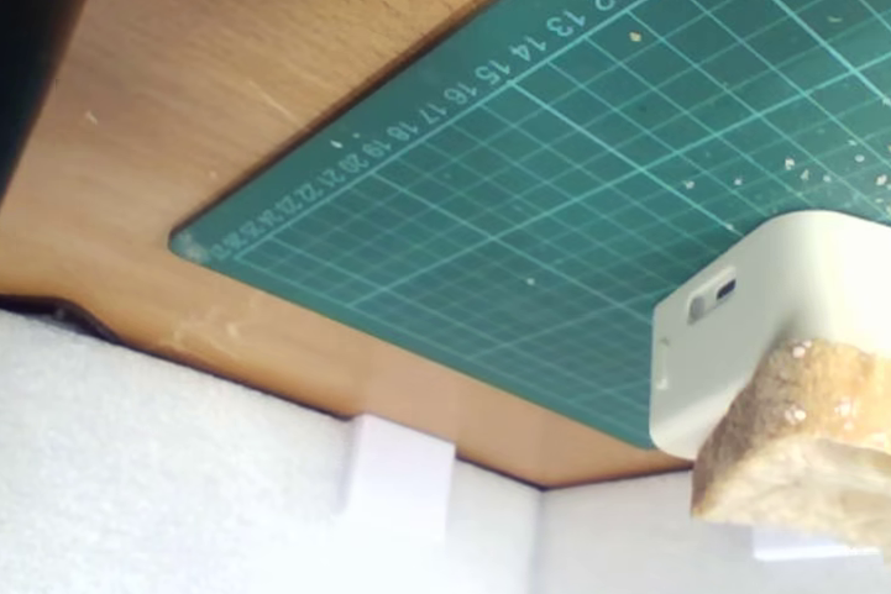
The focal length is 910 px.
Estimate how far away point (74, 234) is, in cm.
40.7
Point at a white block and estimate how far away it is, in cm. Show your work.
Location: (399, 461)
Edge pixels: (390, 537), (404, 427)
Size in the image = sqrt((404 - 390)^2 + (537 - 427)^2) = 111 px
Actual size ≈ 7.0 cm
Distance from the camera = focal length * actual size / size in the image = 910 * 7.0 / 111 = 57.4 cm
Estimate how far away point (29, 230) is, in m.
0.41
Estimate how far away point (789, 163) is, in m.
0.30
